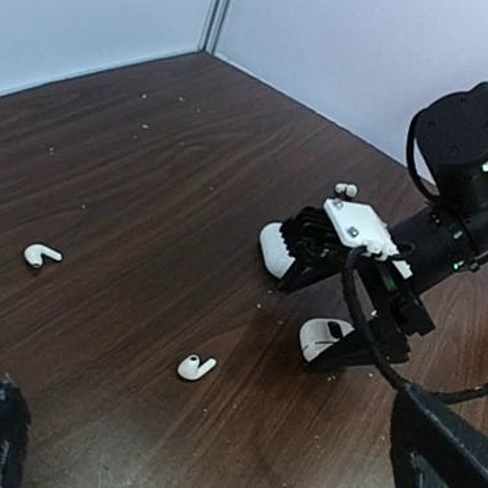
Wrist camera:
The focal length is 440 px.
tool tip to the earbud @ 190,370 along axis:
16 centimeters
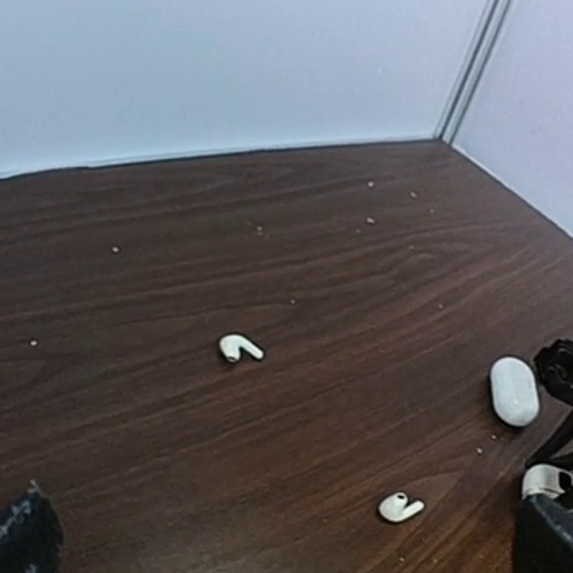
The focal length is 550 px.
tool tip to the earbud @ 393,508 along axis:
15 centimeters
